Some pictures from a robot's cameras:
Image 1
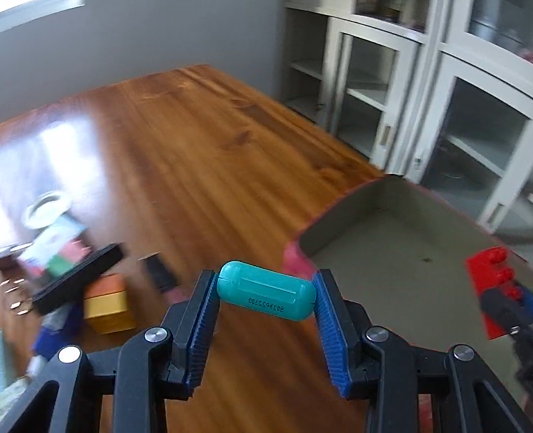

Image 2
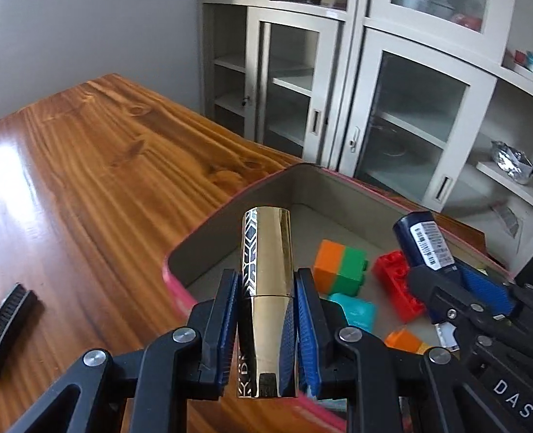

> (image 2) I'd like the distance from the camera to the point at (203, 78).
The camera is 145.0 centimeters from the point at (203, 78).
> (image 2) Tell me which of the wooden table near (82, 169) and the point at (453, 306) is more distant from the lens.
The wooden table near (82, 169) is the more distant one.
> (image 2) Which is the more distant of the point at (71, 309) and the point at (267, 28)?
The point at (267, 28), by depth.
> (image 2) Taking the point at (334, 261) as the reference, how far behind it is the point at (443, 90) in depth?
My estimate is 54.6 centimeters.
